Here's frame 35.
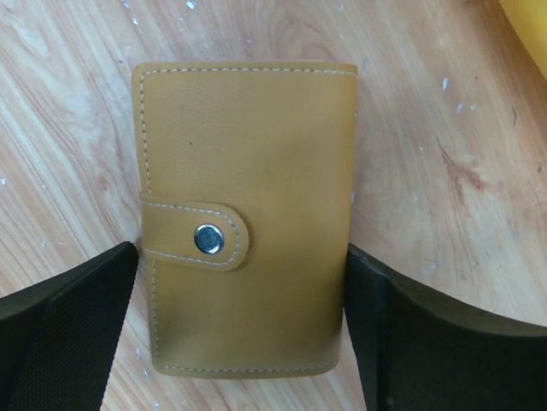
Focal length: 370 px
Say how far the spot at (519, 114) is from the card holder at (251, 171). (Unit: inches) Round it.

4 inches.

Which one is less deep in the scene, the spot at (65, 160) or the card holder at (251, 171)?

The card holder at (251, 171).

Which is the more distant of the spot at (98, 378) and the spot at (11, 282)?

The spot at (11, 282).

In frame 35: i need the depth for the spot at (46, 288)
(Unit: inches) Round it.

4 inches.

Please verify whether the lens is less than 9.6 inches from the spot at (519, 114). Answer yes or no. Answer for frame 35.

Yes.

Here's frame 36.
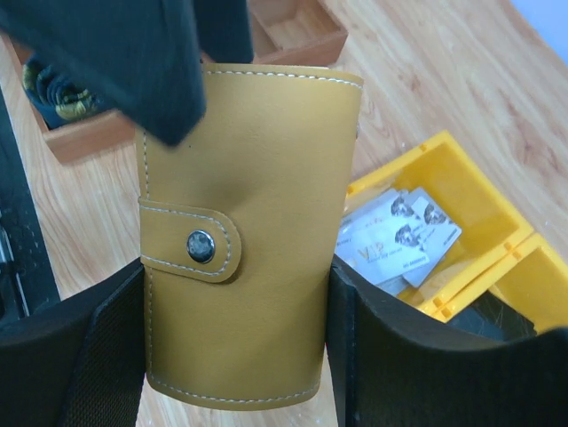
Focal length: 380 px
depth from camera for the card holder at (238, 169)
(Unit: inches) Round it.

4 inches.

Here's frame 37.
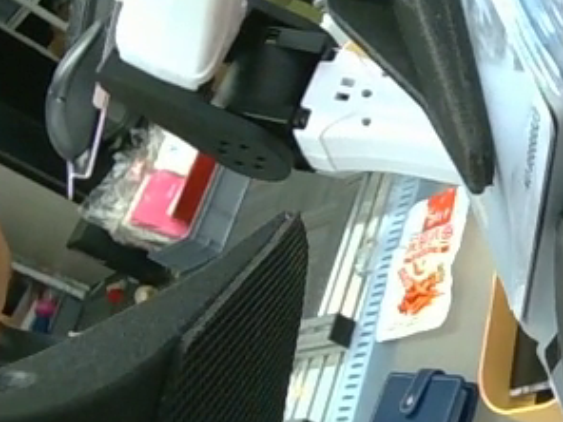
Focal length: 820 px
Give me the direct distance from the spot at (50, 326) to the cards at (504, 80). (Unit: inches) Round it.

191 inches.

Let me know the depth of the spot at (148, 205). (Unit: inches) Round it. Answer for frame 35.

4 inches.

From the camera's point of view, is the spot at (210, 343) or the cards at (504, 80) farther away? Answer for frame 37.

The cards at (504, 80).

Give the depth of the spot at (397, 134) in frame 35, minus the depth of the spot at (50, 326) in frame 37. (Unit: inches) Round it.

-182 inches.

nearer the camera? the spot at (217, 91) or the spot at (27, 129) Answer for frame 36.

The spot at (217, 91).

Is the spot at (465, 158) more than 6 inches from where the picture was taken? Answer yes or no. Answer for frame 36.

Yes.

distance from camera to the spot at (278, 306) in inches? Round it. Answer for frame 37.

5 inches.

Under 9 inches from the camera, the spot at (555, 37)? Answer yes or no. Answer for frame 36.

No.

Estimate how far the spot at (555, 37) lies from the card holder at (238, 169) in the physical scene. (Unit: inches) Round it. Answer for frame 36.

26 inches.

